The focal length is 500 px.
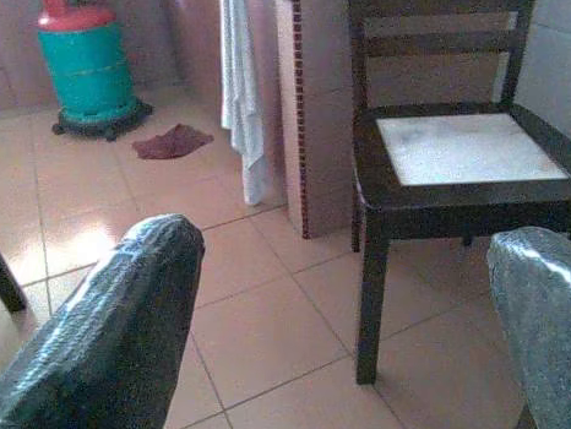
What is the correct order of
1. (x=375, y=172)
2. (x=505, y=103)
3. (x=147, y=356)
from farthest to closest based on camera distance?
(x=505, y=103) → (x=375, y=172) → (x=147, y=356)

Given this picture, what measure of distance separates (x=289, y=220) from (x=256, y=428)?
61.0cm

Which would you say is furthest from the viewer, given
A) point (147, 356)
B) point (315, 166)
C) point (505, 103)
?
point (315, 166)

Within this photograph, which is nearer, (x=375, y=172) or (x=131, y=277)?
(x=131, y=277)

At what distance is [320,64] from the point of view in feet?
3.49

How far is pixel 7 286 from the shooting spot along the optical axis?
1.10m

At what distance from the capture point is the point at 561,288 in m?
0.07

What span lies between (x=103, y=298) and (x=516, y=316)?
7.1 centimetres

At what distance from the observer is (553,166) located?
80.0cm

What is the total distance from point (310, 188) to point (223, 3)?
0.47m

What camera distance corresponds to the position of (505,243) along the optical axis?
0.09m

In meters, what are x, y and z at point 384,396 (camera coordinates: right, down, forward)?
(0.184, 0.339, 0.921)

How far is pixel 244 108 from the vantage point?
4.050 ft

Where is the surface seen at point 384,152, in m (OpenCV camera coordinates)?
(0.171, -0.108, 0.859)

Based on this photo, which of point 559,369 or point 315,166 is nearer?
point 559,369

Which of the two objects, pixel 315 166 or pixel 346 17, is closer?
pixel 346 17

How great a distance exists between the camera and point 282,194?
1406 millimetres

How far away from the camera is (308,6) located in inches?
38.98

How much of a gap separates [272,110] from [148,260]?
3.990ft

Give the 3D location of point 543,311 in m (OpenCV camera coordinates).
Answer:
(0.042, 0.016, 0.079)

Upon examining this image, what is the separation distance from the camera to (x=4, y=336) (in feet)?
3.58

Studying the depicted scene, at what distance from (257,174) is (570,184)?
81.3 centimetres

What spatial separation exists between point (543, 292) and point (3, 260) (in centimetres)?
121.2
